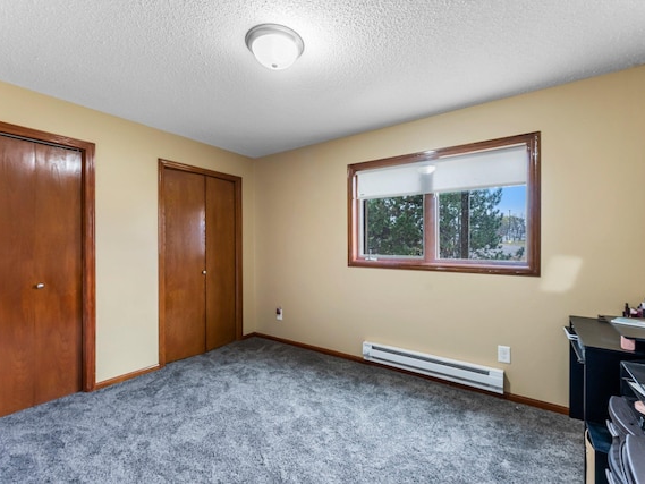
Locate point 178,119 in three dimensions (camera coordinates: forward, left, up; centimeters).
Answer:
(290, 132, 112)

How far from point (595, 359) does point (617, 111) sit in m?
1.65

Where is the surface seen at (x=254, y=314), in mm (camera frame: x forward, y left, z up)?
(4199, 905, -970)

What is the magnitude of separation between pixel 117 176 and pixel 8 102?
81 centimetres

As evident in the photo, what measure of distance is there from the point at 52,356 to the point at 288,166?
284 centimetres

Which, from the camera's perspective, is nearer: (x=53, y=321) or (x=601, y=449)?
(x=601, y=449)

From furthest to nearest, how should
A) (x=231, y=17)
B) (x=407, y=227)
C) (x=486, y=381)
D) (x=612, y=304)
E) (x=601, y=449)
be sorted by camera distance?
(x=407, y=227) > (x=486, y=381) > (x=612, y=304) > (x=231, y=17) > (x=601, y=449)

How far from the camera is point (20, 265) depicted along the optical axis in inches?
92.7

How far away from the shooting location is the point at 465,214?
2682 mm

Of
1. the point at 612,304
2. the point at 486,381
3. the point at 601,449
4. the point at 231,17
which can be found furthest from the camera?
the point at 486,381

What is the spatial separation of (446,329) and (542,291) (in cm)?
79

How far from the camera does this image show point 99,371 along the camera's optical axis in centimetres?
269

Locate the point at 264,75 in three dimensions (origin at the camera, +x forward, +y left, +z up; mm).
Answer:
(2108, 386, 1119)

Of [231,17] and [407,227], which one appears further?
[407,227]

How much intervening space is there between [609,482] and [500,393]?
1.46 metres

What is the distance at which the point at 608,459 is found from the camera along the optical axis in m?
1.13

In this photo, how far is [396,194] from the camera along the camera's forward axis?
3.01 m

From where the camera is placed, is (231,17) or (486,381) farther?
(486,381)

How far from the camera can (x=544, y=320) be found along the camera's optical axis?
2.26 metres

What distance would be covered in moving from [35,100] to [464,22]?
9.80ft

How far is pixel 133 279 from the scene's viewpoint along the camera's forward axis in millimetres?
2945

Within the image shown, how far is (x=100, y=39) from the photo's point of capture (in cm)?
175

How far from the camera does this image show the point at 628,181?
198 centimetres
